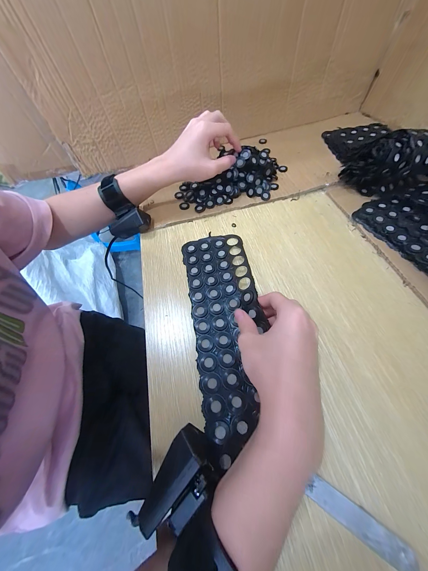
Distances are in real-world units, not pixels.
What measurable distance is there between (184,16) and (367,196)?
16.88 inches

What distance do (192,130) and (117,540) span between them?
1.126 m

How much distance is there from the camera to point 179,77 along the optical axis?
36.5 centimetres

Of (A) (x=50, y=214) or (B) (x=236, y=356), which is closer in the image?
(B) (x=236, y=356)

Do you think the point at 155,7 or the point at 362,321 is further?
the point at 155,7

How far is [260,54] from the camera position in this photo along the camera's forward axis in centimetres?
37.0

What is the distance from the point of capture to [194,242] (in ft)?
1.066

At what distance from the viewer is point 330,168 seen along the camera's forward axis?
0.393 m

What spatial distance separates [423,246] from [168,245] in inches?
14.85

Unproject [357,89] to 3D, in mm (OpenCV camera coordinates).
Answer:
(338, -463, 454)

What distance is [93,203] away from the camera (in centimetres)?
31.8

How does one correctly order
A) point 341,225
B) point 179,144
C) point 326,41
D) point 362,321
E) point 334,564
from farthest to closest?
1. point 326,41
2. point 341,225
3. point 179,144
4. point 362,321
5. point 334,564

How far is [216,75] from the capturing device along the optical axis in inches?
14.66

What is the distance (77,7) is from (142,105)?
0.126 metres

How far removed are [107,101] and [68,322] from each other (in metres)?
0.428

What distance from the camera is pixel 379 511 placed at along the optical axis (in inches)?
6.44

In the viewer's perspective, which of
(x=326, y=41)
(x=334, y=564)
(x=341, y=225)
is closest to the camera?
(x=334, y=564)

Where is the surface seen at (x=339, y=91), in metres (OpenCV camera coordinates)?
(0.293, -0.454, 0.451)

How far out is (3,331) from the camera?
9.49 inches

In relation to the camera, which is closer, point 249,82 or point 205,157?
point 205,157

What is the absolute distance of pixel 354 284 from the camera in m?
0.273

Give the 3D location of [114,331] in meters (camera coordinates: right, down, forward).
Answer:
(-0.219, 0.101, 0.425)

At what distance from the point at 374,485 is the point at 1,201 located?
0.505 meters
